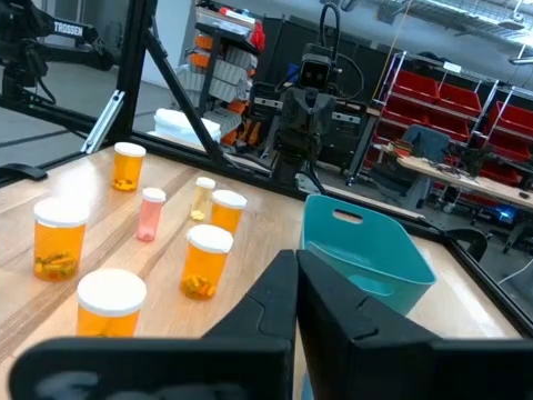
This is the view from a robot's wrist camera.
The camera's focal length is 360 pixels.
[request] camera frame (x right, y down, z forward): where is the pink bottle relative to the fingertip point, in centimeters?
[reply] [-13.3, -2.6, 31.2]
